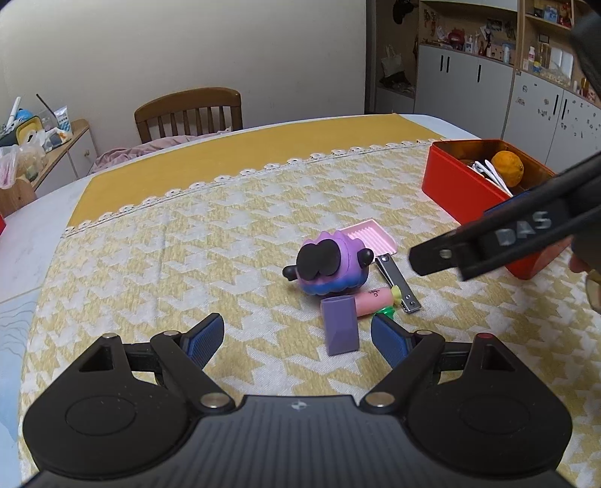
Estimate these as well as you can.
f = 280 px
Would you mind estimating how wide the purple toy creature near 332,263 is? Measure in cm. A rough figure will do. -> 5
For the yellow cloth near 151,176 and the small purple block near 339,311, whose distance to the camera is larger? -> yellow cloth
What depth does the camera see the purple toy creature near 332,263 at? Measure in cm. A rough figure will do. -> 18
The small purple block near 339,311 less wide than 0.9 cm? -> Nope
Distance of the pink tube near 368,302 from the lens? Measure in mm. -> 191
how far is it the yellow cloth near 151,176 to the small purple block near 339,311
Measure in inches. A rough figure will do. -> 15
